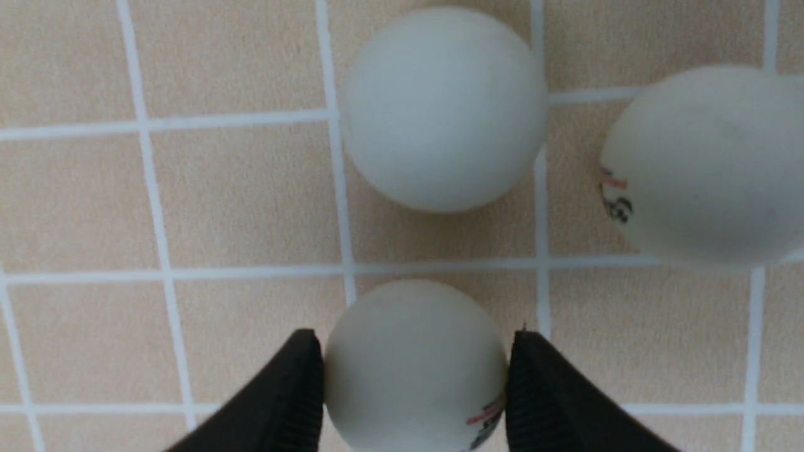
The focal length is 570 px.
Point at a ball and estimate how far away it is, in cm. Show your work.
Pixel: (445, 96)
Endpoints: (340, 109), (547, 109)
Apparent span = 547 - 340 = 207 px
True span ≈ 3.8 cm
Distance from the camera = focal length · true span / apparent span = 570 · 3.8 / 207 = 10.5 cm
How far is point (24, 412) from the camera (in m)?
0.160
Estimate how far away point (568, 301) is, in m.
0.136
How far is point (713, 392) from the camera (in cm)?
13.7
